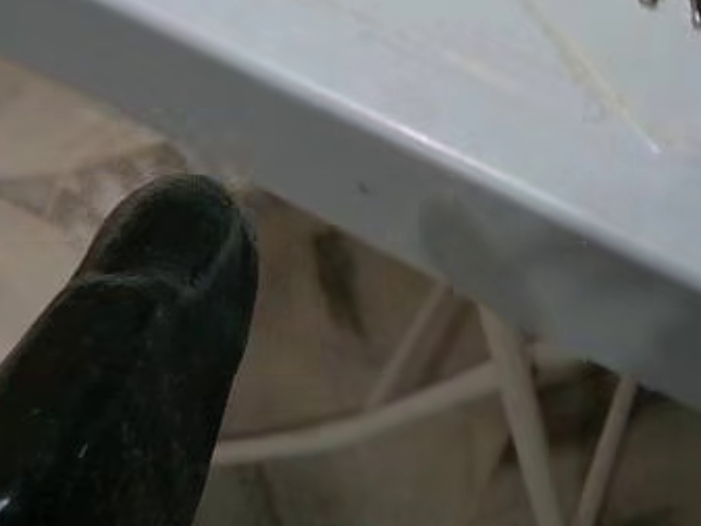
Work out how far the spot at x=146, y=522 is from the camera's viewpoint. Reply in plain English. I'd estimate 73 millimetres.
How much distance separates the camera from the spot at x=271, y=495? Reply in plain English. Maybe 861 millimetres.
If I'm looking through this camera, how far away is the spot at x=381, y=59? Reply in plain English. Close to 201 millimetres.
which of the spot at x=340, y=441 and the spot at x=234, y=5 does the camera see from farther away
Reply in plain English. That's the spot at x=340, y=441.
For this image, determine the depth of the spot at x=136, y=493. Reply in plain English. Roughly 70 millimetres from the viewpoint.
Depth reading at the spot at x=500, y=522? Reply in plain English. 853 millimetres or so.
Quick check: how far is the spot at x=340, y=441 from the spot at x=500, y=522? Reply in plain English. They're about 181 millimetres apart.
